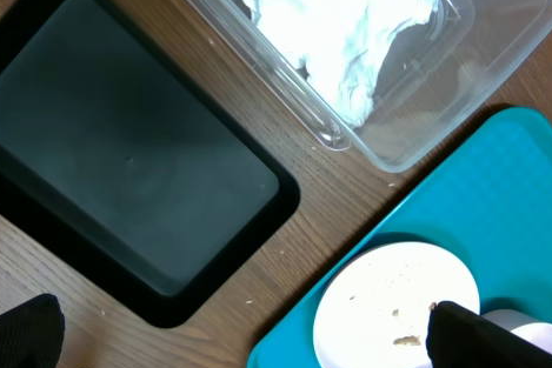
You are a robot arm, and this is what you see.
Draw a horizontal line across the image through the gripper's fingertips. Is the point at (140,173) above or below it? In the image, the point at (140,173) is above the gripper's fingertips.
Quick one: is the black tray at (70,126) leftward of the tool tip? yes
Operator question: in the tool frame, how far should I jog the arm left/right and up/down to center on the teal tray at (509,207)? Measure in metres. In the gripper's frame, pointing the fingers straight at the teal tray at (509,207) calls for a shift of 0.285m to the right and 0.136m down.
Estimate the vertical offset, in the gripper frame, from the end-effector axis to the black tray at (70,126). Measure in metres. For the arm to point straight at the black tray at (70,126), its up/down shift in the gripper's own frame is 0.031m down.
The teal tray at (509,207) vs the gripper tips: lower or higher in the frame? In the frame, the teal tray at (509,207) appears higher than the gripper tips.
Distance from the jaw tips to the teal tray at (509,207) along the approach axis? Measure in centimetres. The axial distance from the jaws to the teal tray at (509,207) is 29.0cm.
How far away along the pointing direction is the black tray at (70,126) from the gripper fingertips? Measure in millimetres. Only counting the approach direction, the black tray at (70,126) is forward of the fingertip plane by 249mm.
